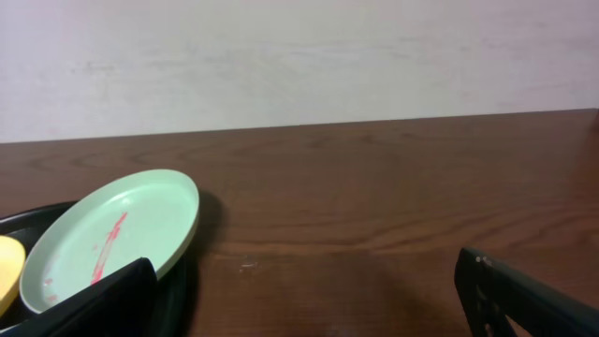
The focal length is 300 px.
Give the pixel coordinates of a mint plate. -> (113,235)
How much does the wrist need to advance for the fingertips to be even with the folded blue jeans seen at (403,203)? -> Not in the image.
